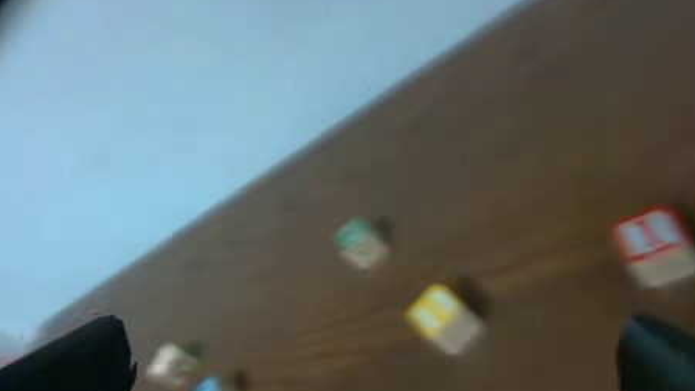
Question: Quick one: the point at (x=584, y=245) nearer the lens than the point at (x=328, y=307)? Yes or no?
Answer: Yes

Question: What distance is the point at (x=14, y=39) from the camera at?
Answer: 62.1 cm

Question: Nearer to camera: the point at (x=369, y=318), or the point at (x=652, y=152)?
Answer: The point at (x=652, y=152)

